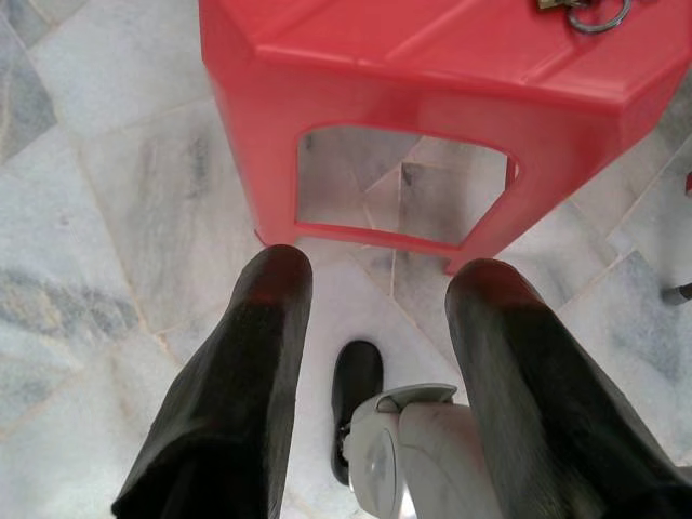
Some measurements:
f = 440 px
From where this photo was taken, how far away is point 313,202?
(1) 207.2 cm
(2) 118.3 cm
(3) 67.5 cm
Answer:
3
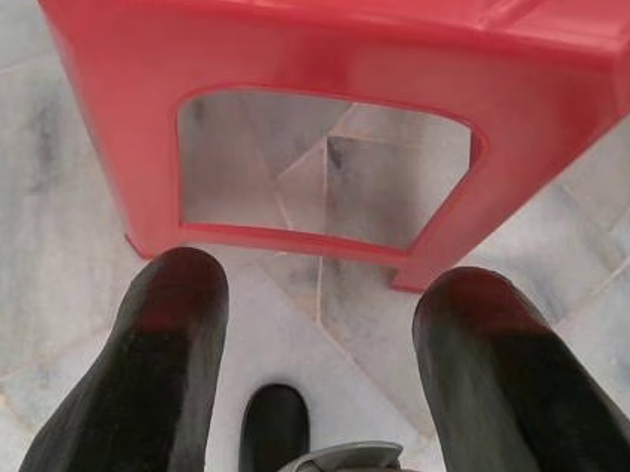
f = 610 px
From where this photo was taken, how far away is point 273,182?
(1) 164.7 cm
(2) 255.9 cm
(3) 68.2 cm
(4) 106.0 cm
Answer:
3
